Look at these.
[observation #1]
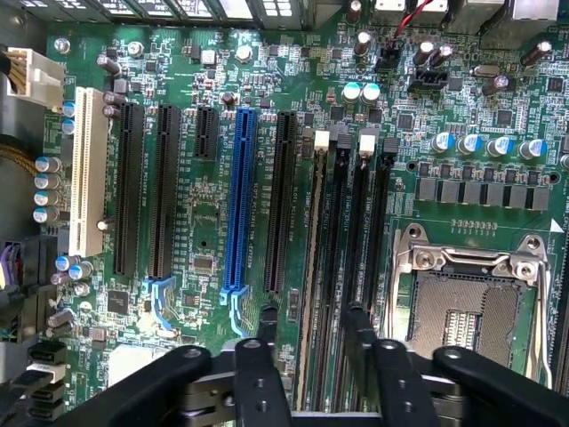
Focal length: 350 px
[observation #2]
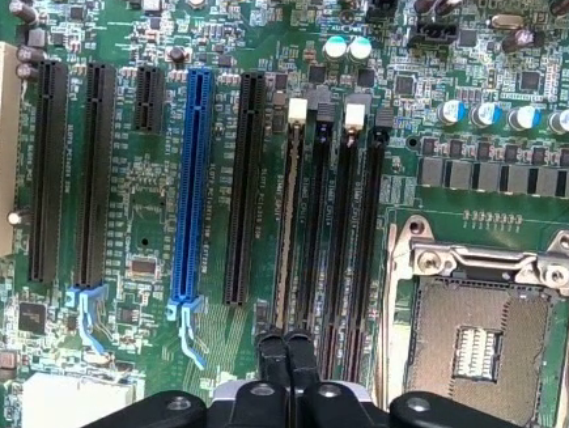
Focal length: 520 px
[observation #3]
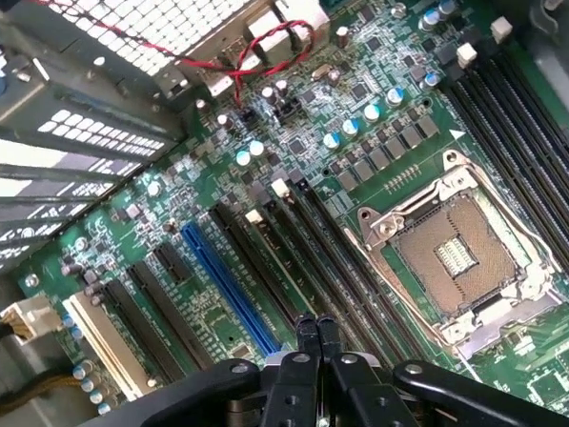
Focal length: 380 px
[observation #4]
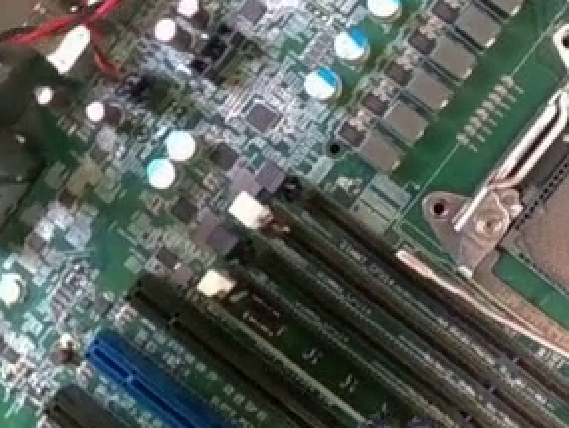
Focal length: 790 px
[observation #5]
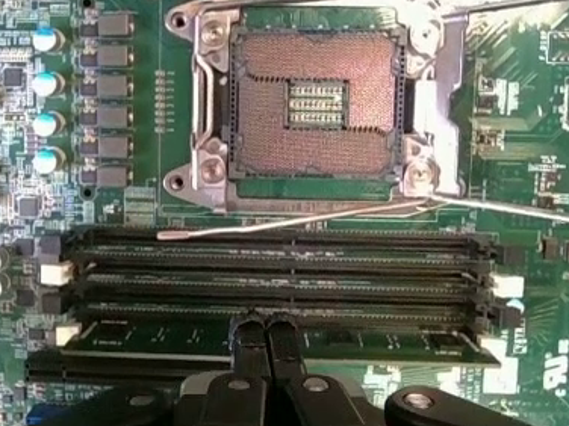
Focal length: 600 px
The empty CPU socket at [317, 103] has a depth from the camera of twenty centimetres.
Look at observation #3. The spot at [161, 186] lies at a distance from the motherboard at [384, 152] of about thirteen centimetres.
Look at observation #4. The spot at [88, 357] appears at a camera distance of twenty-two centimetres.
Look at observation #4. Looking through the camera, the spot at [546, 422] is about twenty centimetres away.
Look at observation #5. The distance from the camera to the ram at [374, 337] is twenty-one centimetres.
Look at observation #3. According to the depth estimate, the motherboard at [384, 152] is twenty-one centimetres from the camera.
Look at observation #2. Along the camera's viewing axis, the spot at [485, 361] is twenty-one centimetres out.
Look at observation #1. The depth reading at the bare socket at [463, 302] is seventeen centimetres.
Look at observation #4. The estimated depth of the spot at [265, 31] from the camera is twenty-two centimetres.
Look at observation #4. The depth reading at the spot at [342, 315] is twenty-one centimetres.
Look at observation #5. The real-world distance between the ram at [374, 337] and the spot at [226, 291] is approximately five centimetres.
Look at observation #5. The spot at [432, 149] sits twenty centimetres from the camera.
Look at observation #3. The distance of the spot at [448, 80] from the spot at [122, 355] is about twenty-four centimetres.
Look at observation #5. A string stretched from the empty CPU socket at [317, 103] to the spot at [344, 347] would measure eight centimetres.
